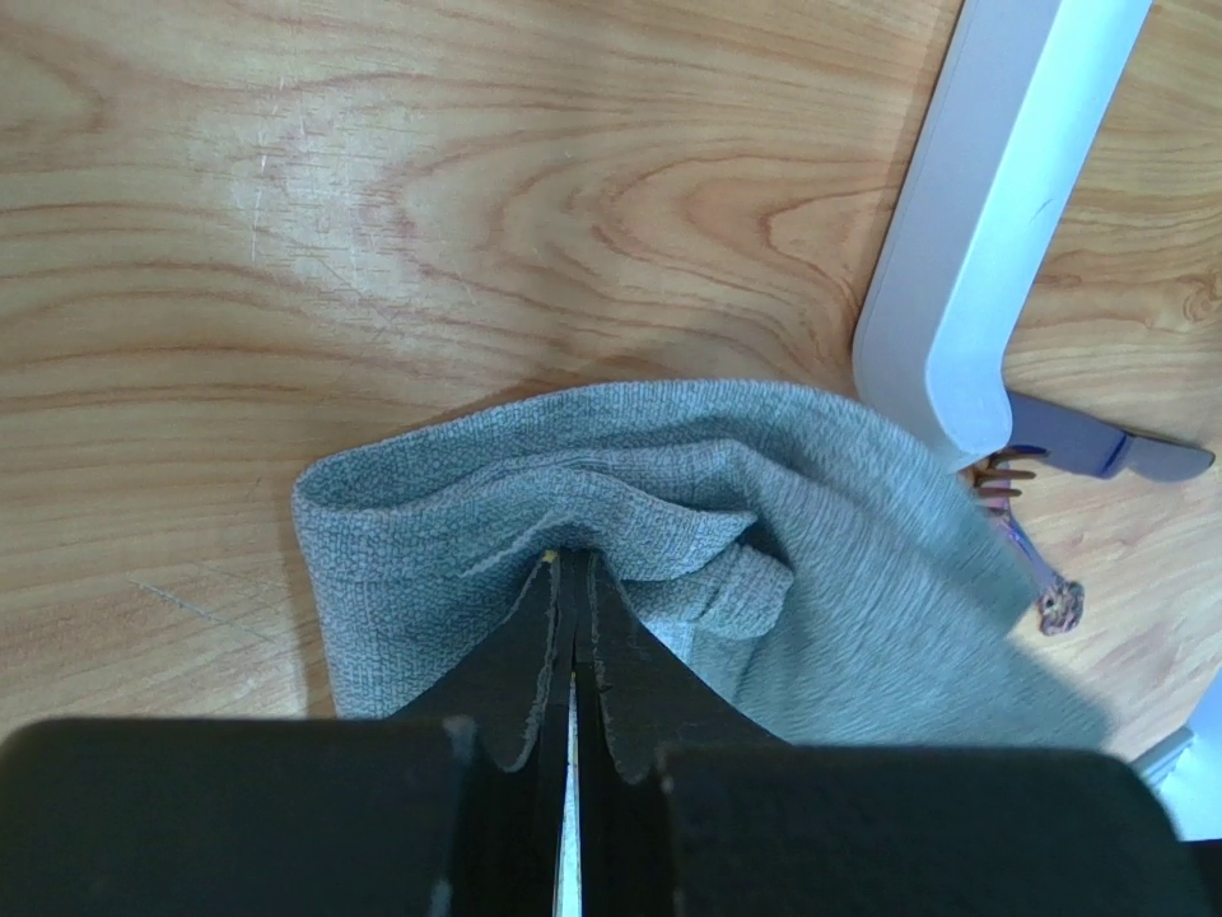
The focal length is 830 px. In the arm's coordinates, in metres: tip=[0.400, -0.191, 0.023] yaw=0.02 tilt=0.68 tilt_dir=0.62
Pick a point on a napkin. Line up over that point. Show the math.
Napkin: pixel (709, 488)
Spot straight below the gripper: (540, 539)
Gap right in the image ≈ 0.021 m
Gap up in the image ≈ 0.016 m
Image right, in the arm's axes = (cos(yaw), sin(yaw)) = (cos(0.02), sin(0.02)) = (1.000, 0.020)
Image up, in the arm's axes = (-sin(yaw), cos(yaw)) = (-0.020, 1.000)
Move = gap right × image right + gap up × image up = 0.021 × (1.000, 0.020) + 0.016 × (-0.020, 1.000) = (0.021, 0.016) m
New position = tip + move = (0.400, -0.191) + (0.021, 0.016) = (0.421, -0.175) m
Length of the move = √(0.021² + 0.016²) = 0.026 m
Lined up before moving (within 0.02 m)? 0.026 ≥ 0.02, so no
